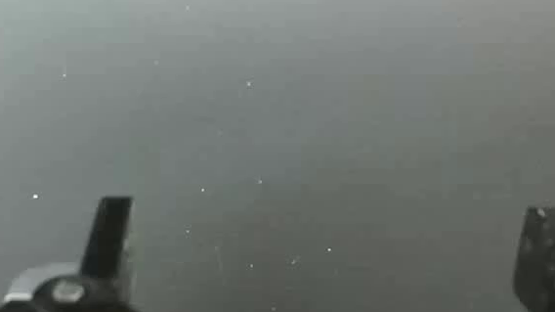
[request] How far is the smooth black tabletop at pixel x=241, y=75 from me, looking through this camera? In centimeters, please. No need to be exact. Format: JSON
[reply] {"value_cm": 43}
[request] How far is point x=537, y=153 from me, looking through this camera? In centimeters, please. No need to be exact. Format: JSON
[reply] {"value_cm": 47}
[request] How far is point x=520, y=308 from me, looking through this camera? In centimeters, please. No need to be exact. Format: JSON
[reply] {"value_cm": 48}
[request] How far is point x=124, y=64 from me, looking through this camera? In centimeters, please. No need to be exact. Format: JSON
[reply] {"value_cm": 42}
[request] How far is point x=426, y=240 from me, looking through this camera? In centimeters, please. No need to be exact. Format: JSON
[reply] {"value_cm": 47}
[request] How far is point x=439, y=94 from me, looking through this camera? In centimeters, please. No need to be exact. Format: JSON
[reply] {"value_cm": 45}
